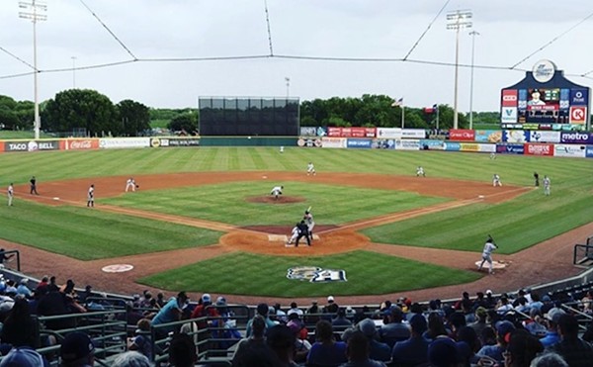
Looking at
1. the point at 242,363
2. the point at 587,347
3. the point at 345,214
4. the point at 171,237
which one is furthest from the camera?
the point at 345,214

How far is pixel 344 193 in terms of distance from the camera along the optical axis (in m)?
45.3

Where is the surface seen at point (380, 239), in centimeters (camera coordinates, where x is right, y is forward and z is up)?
(408, 2917, -275)

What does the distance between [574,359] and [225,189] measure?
1642 inches

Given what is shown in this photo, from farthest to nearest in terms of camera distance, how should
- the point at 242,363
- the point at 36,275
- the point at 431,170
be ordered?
the point at 431,170 → the point at 36,275 → the point at 242,363

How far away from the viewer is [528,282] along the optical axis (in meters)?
22.4

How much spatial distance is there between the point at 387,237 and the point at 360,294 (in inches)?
363

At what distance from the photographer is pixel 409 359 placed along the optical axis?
740 cm

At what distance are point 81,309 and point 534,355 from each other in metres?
9.38

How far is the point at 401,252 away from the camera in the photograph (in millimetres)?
26797

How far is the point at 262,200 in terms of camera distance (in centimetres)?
4112

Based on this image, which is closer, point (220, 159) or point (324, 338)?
point (324, 338)

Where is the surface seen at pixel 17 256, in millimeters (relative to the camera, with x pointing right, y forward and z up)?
(-10979, 23469, -2876)

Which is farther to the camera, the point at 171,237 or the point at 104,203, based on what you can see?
the point at 104,203

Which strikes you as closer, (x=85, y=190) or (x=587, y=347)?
(x=587, y=347)

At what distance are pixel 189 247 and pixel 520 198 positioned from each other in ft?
87.6

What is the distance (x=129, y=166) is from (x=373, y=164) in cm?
2765

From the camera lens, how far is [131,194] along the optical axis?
4378cm

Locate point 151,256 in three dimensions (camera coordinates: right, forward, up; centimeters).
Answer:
(-625, 2577, -316)

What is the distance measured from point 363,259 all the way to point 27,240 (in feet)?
52.2

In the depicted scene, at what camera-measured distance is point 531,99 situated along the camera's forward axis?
7950 cm

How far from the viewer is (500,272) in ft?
78.1

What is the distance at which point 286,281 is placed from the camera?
22234 millimetres
